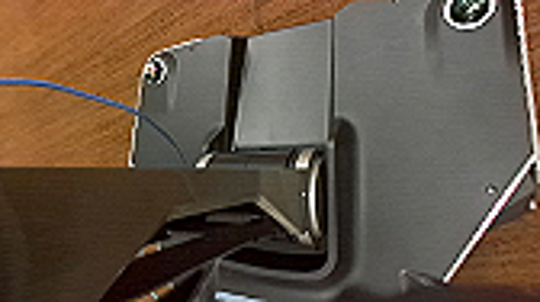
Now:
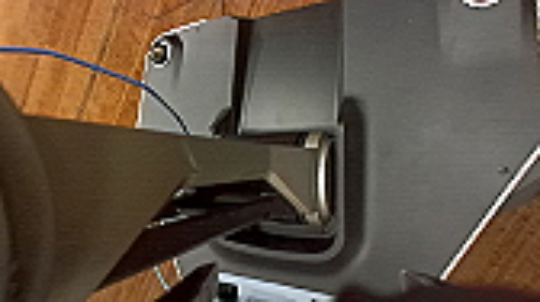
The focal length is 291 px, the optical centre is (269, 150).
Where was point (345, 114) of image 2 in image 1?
[335, 133]
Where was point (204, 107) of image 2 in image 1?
[198, 125]
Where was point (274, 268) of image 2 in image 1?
[269, 287]
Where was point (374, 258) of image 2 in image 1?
[367, 277]
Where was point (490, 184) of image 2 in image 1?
[479, 202]
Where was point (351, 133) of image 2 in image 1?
[342, 152]
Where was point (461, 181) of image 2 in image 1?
[450, 200]
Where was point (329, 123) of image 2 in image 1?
[320, 139]
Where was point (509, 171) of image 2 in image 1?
[496, 191]
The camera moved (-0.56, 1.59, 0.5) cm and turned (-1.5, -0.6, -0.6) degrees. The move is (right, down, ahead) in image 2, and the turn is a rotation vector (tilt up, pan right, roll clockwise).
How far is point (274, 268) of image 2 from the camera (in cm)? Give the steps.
In image 1: (269, 287)
Lens distortion: small
Corrected for the turn = (269, 287) rotated by (1.5, 0.6, 0.6) degrees = (271, 278)
Shift in y = 278 - 268 = 10 px
Pixels from centre = 278 - 150 = 128 px
Depth = (focal length × move down - pixels from centre × move ahead) / shift = (291 × 1.59 - 128 × 0.5) / 10 = (462.69 - 64) / 10 = 398.69 / 10 = 39.9 cm
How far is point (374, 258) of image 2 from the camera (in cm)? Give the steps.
In image 1: (367, 277)
Lens distortion: small
Corrected for the turn = (367, 277) rotated by (1.5, 0.6, 0.6) degrees = (368, 269)
Shift in y = 269 - 258 = 11 px
Pixels from centre = 269 - 150 = 119 px
Depth = (focal length × move down - pixels from centre × move ahead) / shift = (291 × 1.59 - 119 × 0.5) / 11 = (462.69 - 59.5) / 11 = 403.19 / 11 = 36.7 cm
